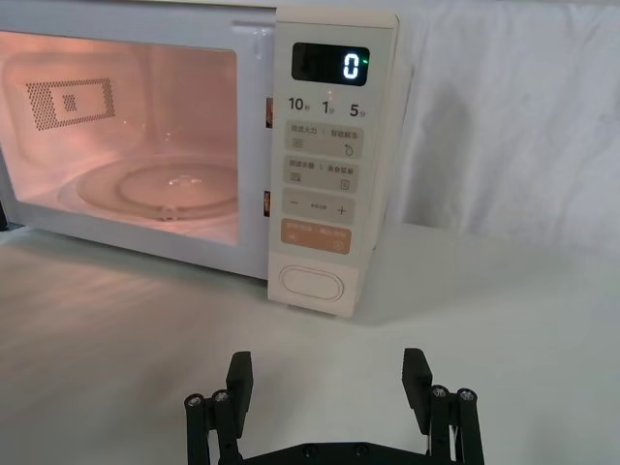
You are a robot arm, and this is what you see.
* **range to the button at column 312, row 284:** 336 millimetres
* **the orange key z-depth:** 315 millimetres
* **depth to the spot at pixel column 108, row 198:** 455 millimetres
* **estimated depth of the spot at pixel column 317, row 267:** 327 millimetres
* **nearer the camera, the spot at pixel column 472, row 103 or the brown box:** no brown box in this image
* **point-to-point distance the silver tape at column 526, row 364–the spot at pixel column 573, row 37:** can't see any silver tape
